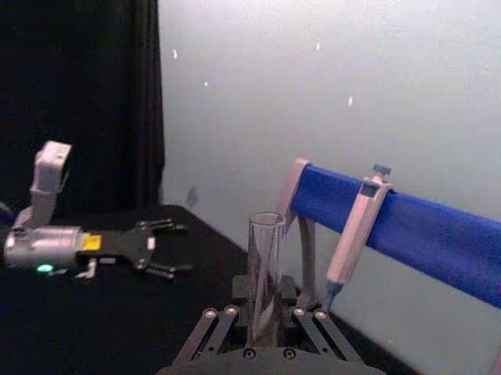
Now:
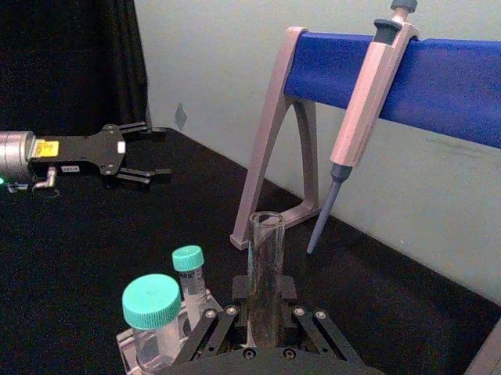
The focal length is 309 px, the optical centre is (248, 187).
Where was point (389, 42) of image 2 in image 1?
[371, 196]
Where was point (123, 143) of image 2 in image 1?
[152, 239]
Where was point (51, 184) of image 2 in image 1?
[91, 275]
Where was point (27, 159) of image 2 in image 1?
[75, 252]
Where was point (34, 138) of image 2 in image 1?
[81, 232]
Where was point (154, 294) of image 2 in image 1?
out of view
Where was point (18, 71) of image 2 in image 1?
hidden
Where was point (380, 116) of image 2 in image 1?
[366, 245]
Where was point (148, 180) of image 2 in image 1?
[172, 275]
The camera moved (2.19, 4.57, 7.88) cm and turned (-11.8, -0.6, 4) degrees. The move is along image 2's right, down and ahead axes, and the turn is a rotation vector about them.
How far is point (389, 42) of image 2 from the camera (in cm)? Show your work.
Same point in image 1: (371, 196)
Lens distortion: small
Corrected for the turn = (371, 196) rotated by (11.8, 0.6, -4) degrees = (375, 123)
Parallax in y = 123 - 42 = 81 px
Pixels from centre = 123 - 187 = -64 px
Depth = (focal length * move down - pixels from centre * move ahead) / parallax = (309 * 4.57 - (-64) * 7.88) / 81 = (1412.13 - (-504.32)) / 81 = 1916.45 / 81 = 23.7 cm
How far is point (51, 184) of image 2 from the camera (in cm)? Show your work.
Same point in image 1: (91, 275)
Lens distortion: small
Corrected for the turn = (91, 275) rotated by (11.8, 0.6, -4) degrees = (105, 219)
Parallax in x = 105 - 51 = 54 px
Pixels from centre = 105 - 248 = -143 px
Depth = (focal length * move right - pixels from centre * move ahead) / parallax = (309 * 2.19 - (-143) * 7.88) / 54 = (676.71 - (-1126.84)) / 54 = 1803.55 / 54 = 33.4 cm
